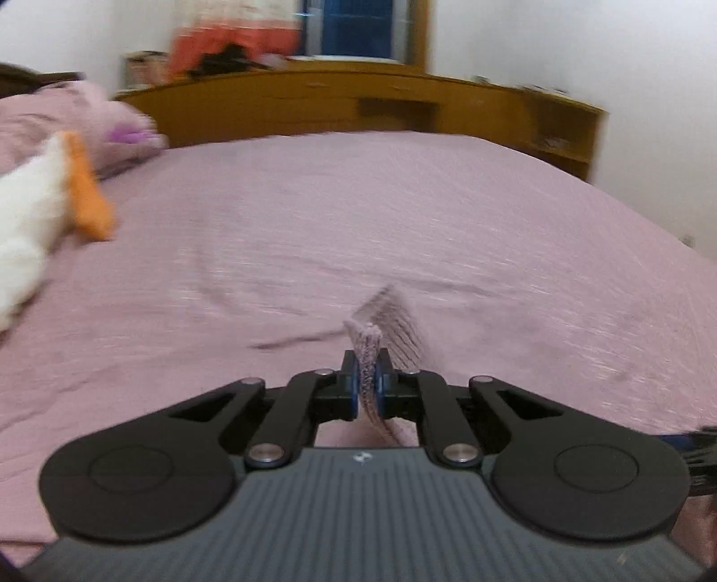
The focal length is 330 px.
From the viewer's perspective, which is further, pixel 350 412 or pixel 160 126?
pixel 160 126

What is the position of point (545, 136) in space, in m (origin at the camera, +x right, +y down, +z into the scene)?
(1.373, -1.075, 2.076)

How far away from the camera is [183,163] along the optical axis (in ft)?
3.151

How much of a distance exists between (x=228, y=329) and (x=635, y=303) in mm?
523

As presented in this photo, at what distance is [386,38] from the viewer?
2363 mm

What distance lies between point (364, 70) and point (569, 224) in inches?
78.21

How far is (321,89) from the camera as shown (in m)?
1.980

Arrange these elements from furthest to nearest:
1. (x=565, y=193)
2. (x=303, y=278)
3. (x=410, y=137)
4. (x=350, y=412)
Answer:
(x=410, y=137)
(x=565, y=193)
(x=303, y=278)
(x=350, y=412)

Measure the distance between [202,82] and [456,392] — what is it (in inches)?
93.18

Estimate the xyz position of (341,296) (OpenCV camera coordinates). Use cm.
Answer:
(-2.3, 1.9, 36.7)

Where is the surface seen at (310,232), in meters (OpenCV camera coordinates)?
(-0.080, -0.070, 0.500)

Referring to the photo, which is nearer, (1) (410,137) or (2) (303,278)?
(2) (303,278)

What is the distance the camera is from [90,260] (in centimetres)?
41.9

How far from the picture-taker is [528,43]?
79.97 inches

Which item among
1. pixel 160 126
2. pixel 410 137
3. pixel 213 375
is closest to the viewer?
pixel 213 375

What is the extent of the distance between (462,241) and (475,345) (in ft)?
0.765

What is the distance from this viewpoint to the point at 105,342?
280 millimetres

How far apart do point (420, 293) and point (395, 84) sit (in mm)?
2220

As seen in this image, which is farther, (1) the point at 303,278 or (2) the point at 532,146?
(2) the point at 532,146

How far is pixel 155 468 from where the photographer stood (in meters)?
0.048

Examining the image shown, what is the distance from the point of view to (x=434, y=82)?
83.88 inches

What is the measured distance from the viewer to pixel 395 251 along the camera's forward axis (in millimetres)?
456

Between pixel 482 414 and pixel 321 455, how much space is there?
0.150ft
